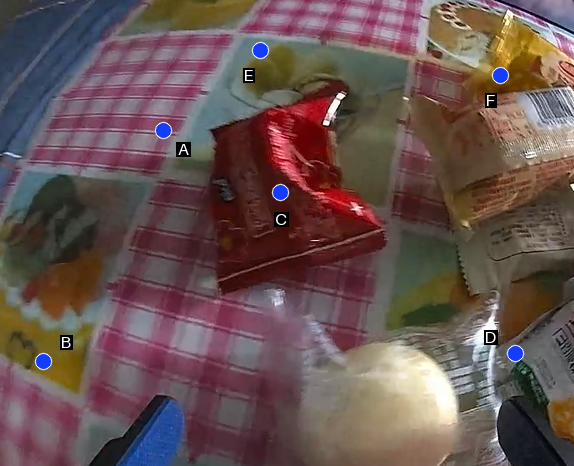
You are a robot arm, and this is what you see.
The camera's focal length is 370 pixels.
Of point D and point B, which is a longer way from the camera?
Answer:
point B
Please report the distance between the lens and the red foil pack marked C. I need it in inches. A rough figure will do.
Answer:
5 inches
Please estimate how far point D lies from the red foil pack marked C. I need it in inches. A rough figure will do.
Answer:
4 inches
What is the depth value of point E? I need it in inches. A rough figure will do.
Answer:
9 inches
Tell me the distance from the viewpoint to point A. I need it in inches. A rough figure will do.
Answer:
8 inches
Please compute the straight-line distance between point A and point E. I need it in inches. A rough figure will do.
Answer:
3 inches
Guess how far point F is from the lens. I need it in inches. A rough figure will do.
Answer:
7 inches
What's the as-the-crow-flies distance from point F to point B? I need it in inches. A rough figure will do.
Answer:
12 inches
